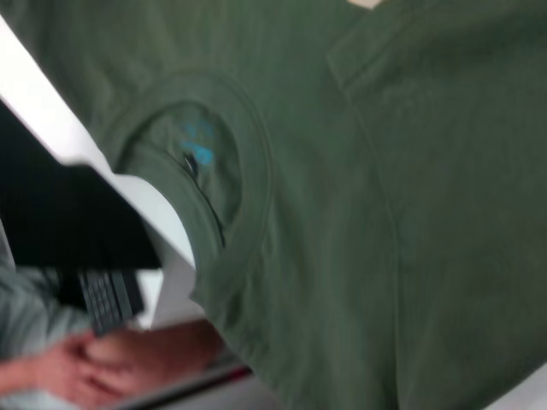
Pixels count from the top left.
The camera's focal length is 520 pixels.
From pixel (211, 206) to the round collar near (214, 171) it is 23 millimeters.
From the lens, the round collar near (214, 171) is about 337 millimeters away.
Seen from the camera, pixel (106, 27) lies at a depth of 412 millimeters.
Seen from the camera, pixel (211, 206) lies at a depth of 341 millimeters.
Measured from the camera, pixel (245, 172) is 322 millimeters away.
